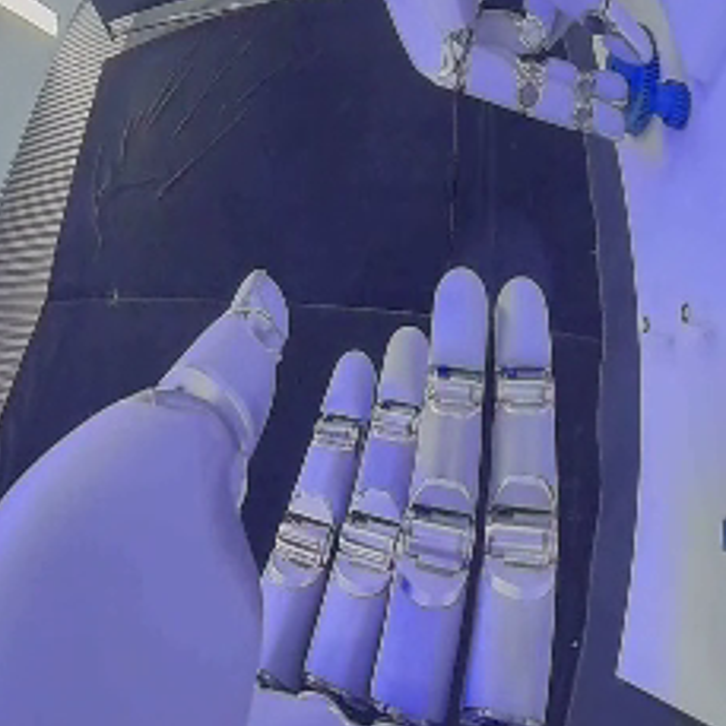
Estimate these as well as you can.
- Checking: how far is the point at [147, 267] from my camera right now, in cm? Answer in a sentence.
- The z-distance from the camera to the point at [147, 267] is 81.5 cm.
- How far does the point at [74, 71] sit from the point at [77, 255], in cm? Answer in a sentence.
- The straight-line distance between the point at [77, 255] and the point at [74, 71] is 63.4 cm.
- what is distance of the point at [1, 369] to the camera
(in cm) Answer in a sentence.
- From the viewpoint of this photo, the point at [1, 369] is 86.1 cm away.
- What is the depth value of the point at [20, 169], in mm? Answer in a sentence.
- The point at [20, 169] sits 1039 mm from the camera.
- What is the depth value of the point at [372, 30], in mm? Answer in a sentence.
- The depth of the point at [372, 30] is 844 mm.
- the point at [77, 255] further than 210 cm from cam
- nope
